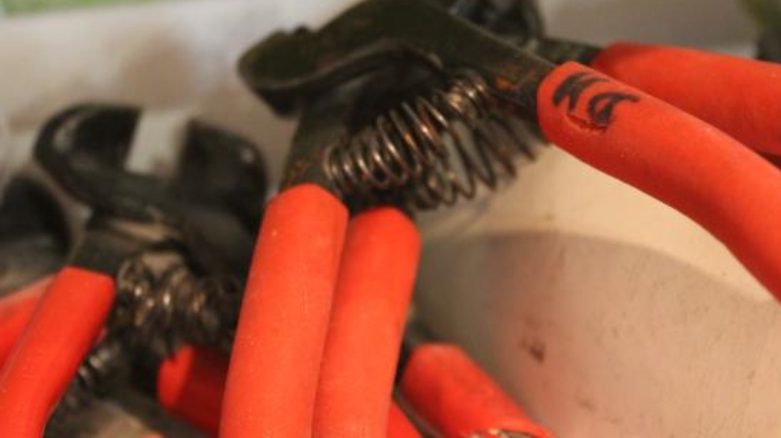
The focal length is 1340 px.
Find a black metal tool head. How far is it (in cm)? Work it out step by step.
Location: (386, 44)
Endpoints: (243, 56), (548, 62)
Span in pixels = √((548 - 243)² + (62 - 56)²) = 305 px
Real span ≈ 6.4 cm
Depth = focal length × real span / span in pixels = 1340 × 6.4 / 305 = 28.1 cm
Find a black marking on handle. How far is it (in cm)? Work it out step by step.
Location: (597, 102)
Endpoints: (557, 87), (638, 100)
Span in pixels = √((638 - 557)² + (100 - 87)²) = 82 px
Real span ≈ 1.5 cm
Depth = focal length × real span / span in pixels = 1340 × 1.5 / 82 = 24.5 cm
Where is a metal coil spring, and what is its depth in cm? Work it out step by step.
Location: (431, 149)
Endpoints: (326, 174), (527, 129)
Span in pixels = √((527 - 326)² + (174 - 129)²) = 206 px
Real span ≈ 4.1 cm
Depth = focal length × real span / span in pixels = 1340 × 4.1 / 206 = 26.7 cm
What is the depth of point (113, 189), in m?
0.305
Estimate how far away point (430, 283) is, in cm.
32.0
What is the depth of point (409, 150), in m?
0.265
